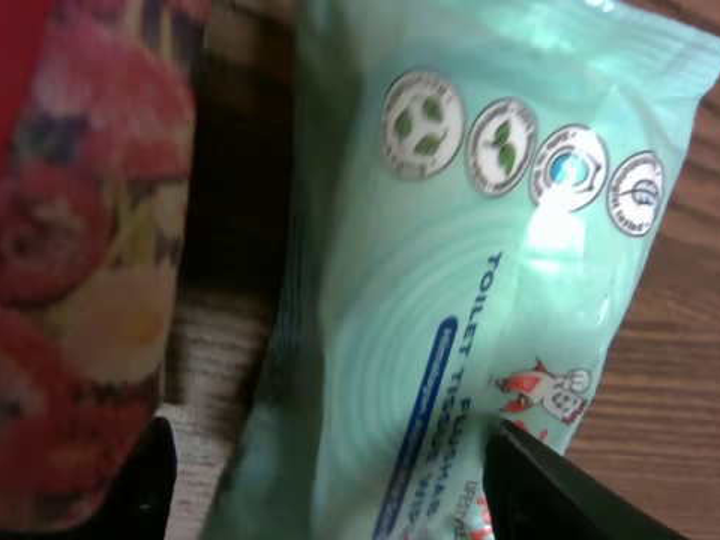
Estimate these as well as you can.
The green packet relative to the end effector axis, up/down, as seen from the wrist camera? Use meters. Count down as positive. -0.062
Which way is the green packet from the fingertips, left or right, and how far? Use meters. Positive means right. 0.026
